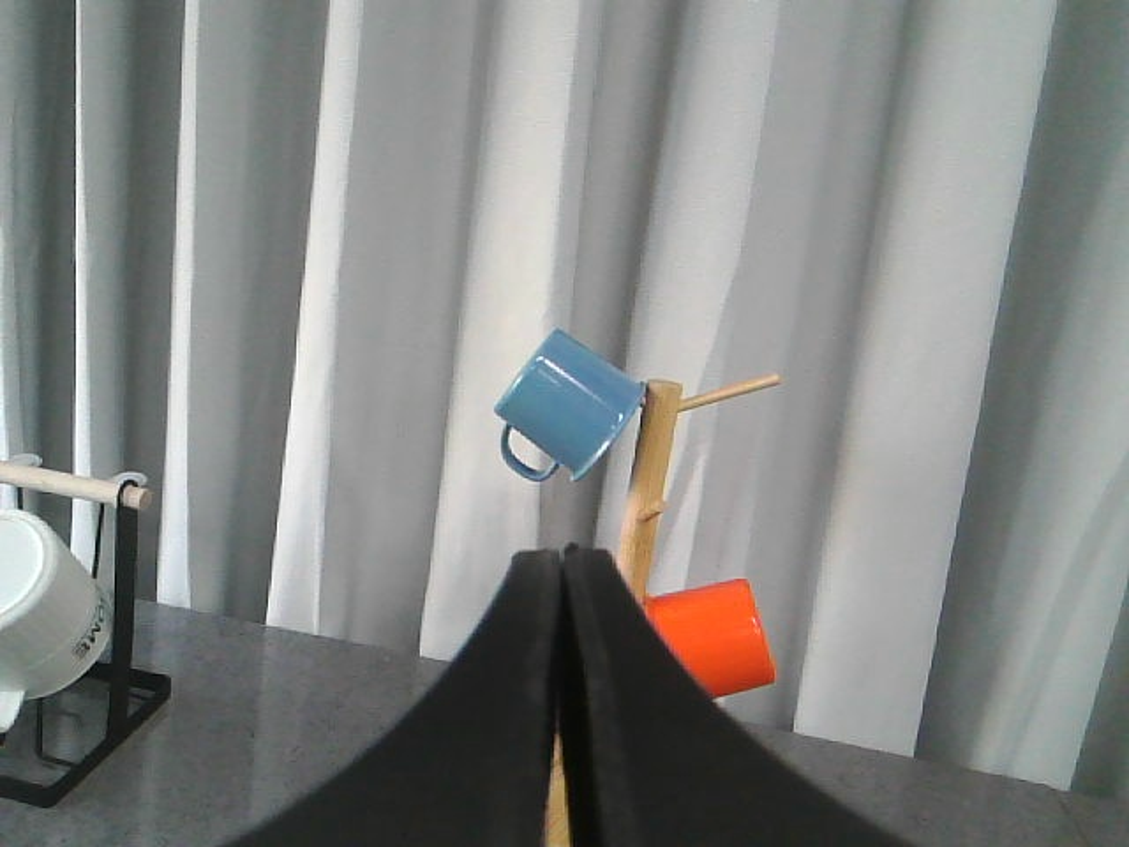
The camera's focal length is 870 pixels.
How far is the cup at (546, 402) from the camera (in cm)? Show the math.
Real span ≈ 6.8 cm
Opposite edges: (514, 379), (606, 447)
Span in the image = √((606 − 514)² + (447 − 379)²) = 114 px
Distance from the camera = focal length × real span ÷ span in the image = 870 × 6.8 ÷ 114 = 51.9 cm
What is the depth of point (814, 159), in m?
0.628
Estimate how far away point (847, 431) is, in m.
0.656
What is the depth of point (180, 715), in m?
0.610
